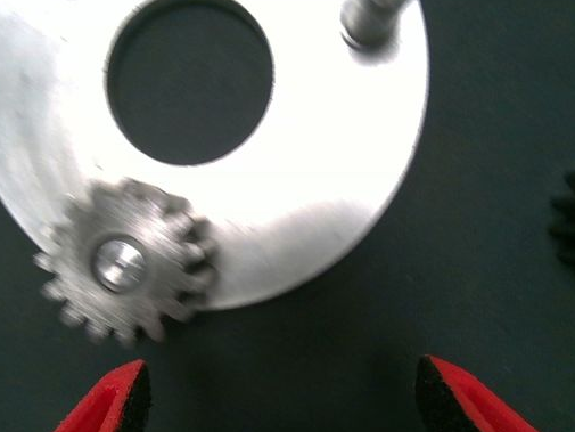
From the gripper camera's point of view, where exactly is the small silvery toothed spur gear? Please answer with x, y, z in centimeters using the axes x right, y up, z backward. [-3.0, 0.3, -11.1]
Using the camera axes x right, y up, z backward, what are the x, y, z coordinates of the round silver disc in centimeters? [1.5, 2.2, -13.0]
